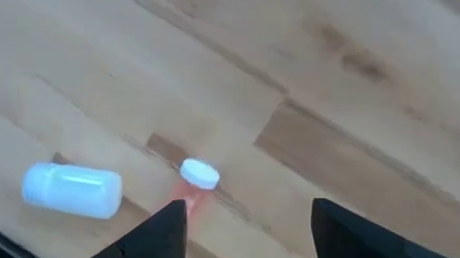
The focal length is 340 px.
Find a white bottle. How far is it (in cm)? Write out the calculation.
Location: (71, 192)
Edges: (21, 182), (121, 196)
Size in pixels = √((121 - 21)² + (196 - 182)²) = 101 px
True size ≈ 6.7 cm
Depth = focal length × true size / size in pixels = 340 × 6.7 / 101 = 22.6 cm
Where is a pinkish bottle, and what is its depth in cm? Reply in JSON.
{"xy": [194, 184], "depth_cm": 22.9}
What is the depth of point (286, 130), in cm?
22.6
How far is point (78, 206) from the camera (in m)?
0.228
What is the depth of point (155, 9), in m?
0.219
